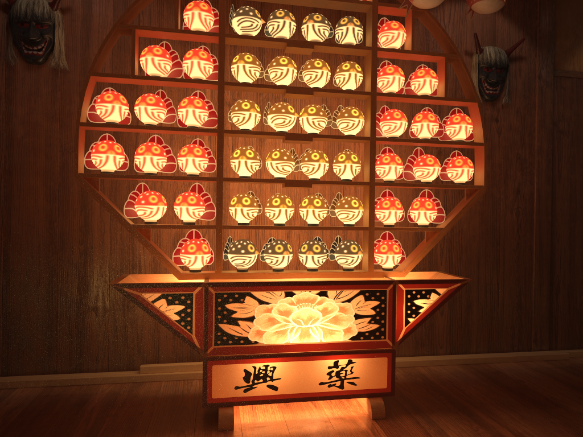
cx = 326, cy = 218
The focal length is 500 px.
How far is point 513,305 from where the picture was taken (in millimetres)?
3332

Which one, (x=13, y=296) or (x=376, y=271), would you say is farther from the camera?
(x=13, y=296)

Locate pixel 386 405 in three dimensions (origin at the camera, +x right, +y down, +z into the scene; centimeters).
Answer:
(29, 91, 244)

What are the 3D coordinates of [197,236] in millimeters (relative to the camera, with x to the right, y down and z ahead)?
(-620, 86, 2412)

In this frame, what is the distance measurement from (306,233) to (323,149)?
51cm

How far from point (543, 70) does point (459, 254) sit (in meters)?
1.35

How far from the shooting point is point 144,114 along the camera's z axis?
2.24 meters

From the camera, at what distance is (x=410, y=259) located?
8.36 feet

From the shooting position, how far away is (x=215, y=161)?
240 centimetres

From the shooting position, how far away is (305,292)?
2269 mm

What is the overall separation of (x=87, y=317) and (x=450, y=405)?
1981 mm

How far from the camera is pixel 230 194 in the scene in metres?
2.93

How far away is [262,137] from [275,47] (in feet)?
1.46

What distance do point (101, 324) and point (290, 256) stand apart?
121cm

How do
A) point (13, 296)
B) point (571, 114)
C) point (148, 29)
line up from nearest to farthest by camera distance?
point (148, 29) < point (13, 296) < point (571, 114)

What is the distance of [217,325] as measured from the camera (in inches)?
86.1

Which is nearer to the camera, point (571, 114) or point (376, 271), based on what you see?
point (376, 271)

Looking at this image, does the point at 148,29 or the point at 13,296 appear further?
the point at 13,296

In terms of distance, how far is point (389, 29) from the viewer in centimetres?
247

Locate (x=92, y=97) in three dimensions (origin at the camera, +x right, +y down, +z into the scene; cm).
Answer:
(-129, -67, 277)

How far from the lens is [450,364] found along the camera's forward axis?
123 inches

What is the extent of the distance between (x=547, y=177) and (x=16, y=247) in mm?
3236

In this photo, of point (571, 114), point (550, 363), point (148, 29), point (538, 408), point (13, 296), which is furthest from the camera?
point (571, 114)
